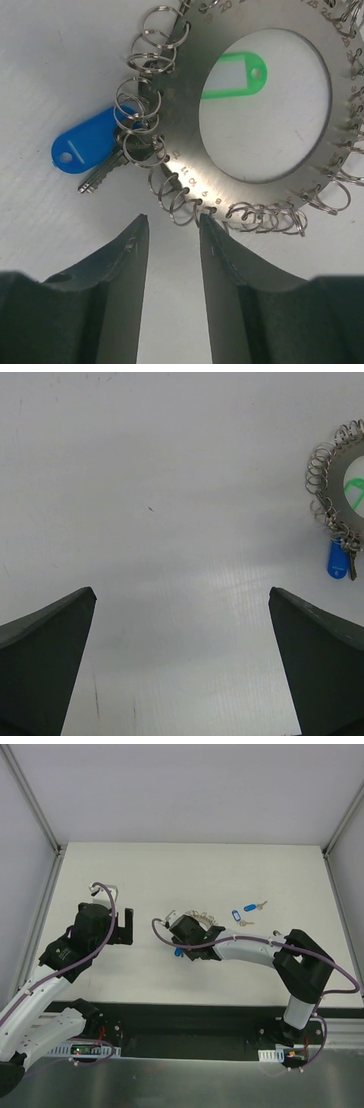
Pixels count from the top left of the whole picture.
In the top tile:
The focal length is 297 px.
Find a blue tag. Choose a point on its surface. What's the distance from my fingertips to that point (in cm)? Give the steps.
Where the fingertips would meet: pixel (173, 220), depth ≈ 14.9 cm
Blue tag: pixel (88, 144), depth ≈ 14.6 cm
Forward = object depth - fingertip depth = 14.6 - 14.9 = -0.3 cm
Right of the fingertips ≈ -4.2 cm
Down from the fingertips ≈ -3.8 cm
Distance = √(forward² + right² + down²) = √((-0.3)² + (-4.2)² + (-3.8)²) = 5.7 cm
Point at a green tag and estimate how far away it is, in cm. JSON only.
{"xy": [236, 76], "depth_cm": 16.3}
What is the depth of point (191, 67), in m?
0.153
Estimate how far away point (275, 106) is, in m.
0.174
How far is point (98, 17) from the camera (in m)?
0.137
